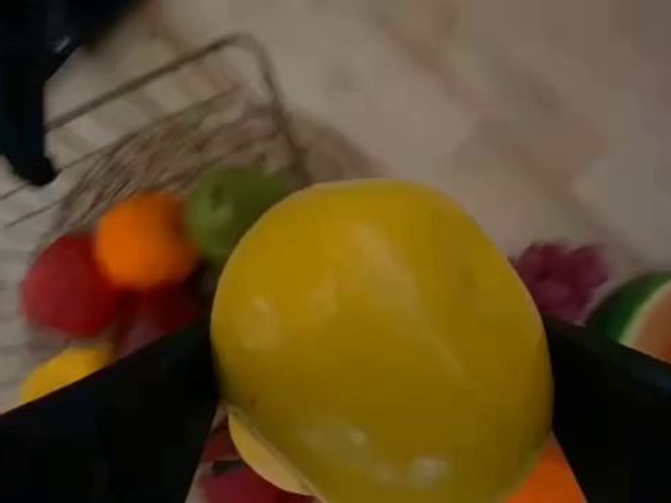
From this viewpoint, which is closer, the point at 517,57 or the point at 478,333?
the point at 478,333

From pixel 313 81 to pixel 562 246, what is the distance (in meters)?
0.239

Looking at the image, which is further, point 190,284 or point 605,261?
point 190,284

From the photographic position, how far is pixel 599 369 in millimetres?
78

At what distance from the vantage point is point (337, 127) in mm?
376

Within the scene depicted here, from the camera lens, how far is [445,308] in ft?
0.249

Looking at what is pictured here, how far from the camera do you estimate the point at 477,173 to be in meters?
0.343

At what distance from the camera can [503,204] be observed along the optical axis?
0.335 m

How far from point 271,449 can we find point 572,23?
384 mm

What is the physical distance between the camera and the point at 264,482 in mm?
268

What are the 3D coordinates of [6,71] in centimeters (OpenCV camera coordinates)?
(-8.4, -4.6, 11.6)

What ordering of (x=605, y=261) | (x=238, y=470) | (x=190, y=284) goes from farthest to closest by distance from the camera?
(x=190, y=284)
(x=605, y=261)
(x=238, y=470)

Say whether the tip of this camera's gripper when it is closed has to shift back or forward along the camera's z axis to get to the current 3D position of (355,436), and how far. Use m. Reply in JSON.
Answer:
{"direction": "back", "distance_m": 0.032}

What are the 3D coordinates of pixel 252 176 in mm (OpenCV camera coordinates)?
(-56, -50, 305)

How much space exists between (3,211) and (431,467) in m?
0.520

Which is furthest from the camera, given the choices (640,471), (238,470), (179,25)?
(179,25)

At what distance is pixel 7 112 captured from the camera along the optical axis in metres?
0.121

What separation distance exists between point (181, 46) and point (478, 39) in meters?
0.270

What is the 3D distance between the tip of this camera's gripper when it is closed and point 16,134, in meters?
0.113

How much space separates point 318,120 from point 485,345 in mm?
330

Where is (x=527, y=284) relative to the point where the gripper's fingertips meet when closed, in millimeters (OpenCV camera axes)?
(111, 1, 178)

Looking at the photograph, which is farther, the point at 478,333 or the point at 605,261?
the point at 605,261

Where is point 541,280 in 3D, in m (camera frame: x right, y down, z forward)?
(0.131, 0.018, 0.285)

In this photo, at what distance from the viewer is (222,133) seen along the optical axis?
39.3 centimetres

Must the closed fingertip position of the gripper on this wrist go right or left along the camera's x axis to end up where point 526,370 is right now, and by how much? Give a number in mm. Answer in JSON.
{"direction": "right", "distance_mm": 23}

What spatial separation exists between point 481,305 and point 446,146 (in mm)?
293

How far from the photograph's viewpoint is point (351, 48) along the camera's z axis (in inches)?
15.11
